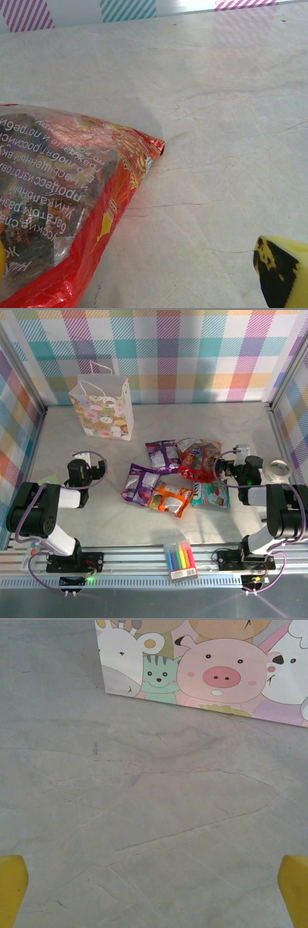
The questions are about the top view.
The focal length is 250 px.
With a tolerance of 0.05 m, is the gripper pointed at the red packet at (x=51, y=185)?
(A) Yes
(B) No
(A)
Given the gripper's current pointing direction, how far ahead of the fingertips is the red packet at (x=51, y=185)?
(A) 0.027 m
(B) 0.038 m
(B)
